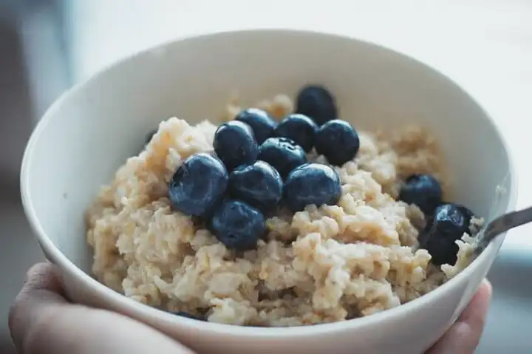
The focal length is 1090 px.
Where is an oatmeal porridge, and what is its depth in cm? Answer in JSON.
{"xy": [293, 222], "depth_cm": 30.7}
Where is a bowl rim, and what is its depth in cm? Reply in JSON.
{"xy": [223, 327], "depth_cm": 27.2}
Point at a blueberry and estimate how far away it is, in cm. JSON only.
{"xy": [198, 185], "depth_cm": 30.4}
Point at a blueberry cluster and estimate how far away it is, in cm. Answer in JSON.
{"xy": [264, 168], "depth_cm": 31.1}
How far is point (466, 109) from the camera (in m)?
0.355
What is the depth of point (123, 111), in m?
0.369
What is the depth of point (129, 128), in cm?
37.2
